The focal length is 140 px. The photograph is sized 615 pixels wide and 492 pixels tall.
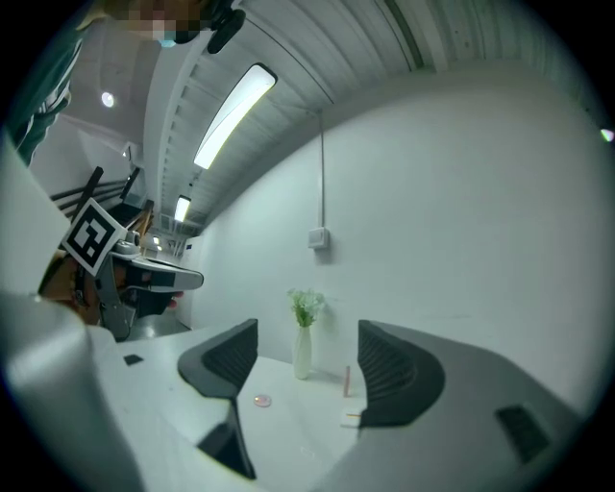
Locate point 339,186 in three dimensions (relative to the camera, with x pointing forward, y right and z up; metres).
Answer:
(0.686, 0.150, 0.310)

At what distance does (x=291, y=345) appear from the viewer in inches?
25.01

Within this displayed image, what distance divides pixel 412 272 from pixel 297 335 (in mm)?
458

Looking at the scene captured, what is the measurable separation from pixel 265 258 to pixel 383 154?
2.946 ft

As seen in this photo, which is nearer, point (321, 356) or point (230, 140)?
point (321, 356)

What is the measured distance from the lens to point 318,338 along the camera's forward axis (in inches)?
21.98

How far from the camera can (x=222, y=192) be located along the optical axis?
2228mm

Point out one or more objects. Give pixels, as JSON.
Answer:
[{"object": "thin stick", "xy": [347, 381]}, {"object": "small flat box", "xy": [353, 418]}]

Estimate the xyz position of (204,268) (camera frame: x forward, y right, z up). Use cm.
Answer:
(205.5, -172.1, -32.4)

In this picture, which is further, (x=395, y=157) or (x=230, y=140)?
(x=230, y=140)

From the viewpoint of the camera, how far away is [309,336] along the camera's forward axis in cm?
50.0

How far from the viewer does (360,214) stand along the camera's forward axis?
579 millimetres

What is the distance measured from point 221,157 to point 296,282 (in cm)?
187.0

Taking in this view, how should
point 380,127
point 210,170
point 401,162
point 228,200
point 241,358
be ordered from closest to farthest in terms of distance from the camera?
point 241,358 < point 401,162 < point 380,127 < point 210,170 < point 228,200

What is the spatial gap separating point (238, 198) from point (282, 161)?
2.763 feet

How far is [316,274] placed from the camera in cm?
64.9

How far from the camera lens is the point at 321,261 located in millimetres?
649

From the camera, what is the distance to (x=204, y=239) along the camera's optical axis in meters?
2.548
